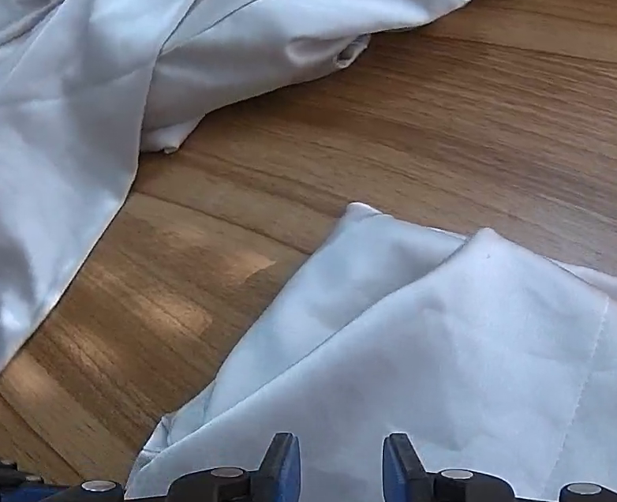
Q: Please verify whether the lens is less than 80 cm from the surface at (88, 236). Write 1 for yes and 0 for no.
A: 1
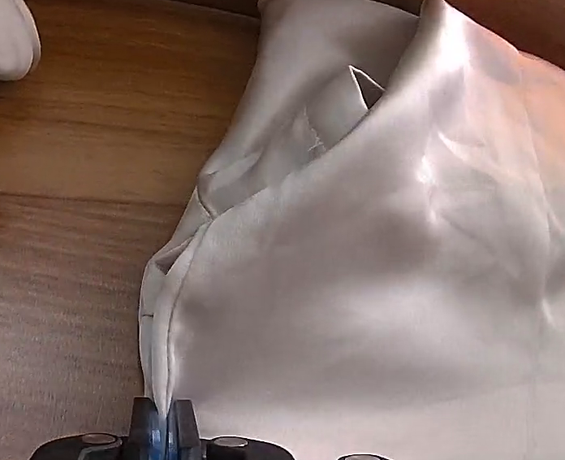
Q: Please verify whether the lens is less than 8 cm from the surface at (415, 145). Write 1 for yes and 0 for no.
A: 0
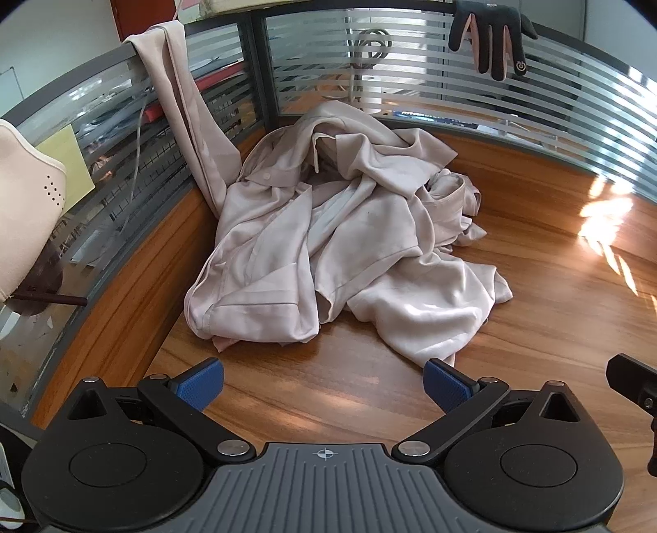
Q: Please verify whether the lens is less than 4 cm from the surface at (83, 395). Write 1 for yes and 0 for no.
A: 0
